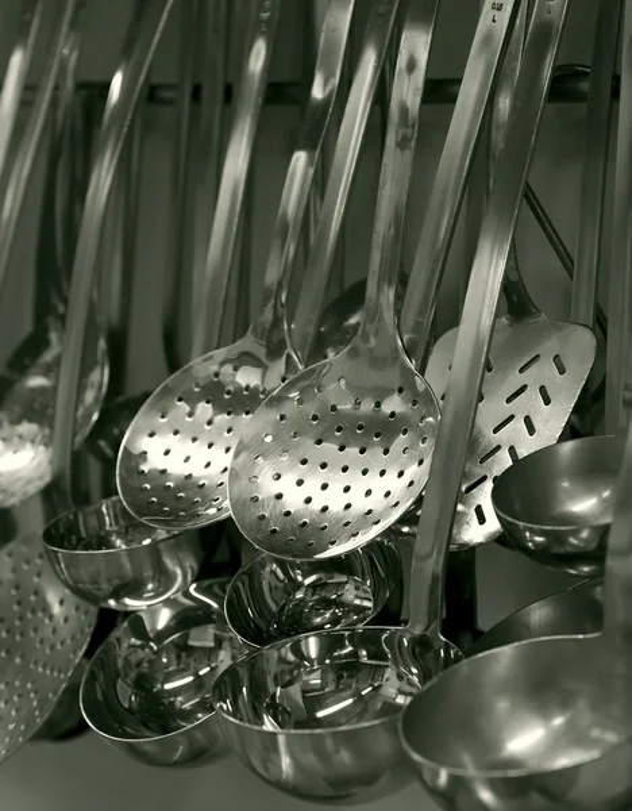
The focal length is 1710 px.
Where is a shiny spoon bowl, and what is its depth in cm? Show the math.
Pixel: (162, 679)
Opposite edges: (127, 754), (209, 580)
Apparent span = √((209 − 127)² + (754 − 580)²) = 192 px
Physical span ≈ 8.0 cm
Depth = focal length × physical span ÷ apparent span = 1710 × 8.0 ÷ 192 = 71.2 cm
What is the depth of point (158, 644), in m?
0.726
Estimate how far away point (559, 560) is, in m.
0.578
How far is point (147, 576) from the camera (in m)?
0.681
